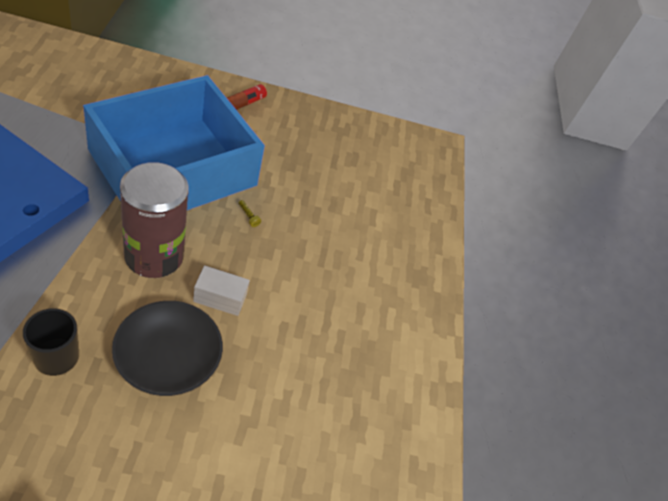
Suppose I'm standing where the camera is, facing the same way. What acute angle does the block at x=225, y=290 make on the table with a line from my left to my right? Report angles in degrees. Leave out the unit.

12

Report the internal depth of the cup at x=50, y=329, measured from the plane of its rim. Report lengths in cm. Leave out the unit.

4.9

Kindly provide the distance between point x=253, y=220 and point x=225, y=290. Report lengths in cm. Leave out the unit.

12.0

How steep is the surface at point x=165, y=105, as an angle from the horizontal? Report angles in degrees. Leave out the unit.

90

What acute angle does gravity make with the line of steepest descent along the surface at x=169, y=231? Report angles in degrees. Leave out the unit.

0

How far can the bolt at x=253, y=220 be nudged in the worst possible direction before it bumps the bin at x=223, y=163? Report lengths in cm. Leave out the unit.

2.1

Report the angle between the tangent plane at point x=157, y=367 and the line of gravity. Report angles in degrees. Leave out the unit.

90

